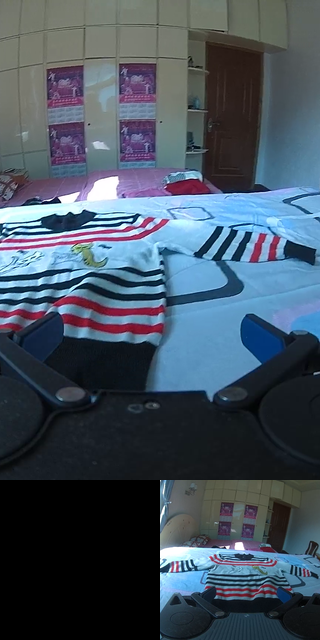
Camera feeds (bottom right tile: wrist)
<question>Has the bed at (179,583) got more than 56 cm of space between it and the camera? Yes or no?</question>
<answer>no</answer>
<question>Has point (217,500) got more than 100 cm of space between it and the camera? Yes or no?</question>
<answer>yes</answer>
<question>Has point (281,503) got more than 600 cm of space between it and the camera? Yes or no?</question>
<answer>no</answer>
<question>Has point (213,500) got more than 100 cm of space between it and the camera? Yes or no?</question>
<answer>yes</answer>
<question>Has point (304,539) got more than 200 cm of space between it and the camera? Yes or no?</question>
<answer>yes</answer>
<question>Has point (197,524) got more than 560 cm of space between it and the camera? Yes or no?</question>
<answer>no</answer>
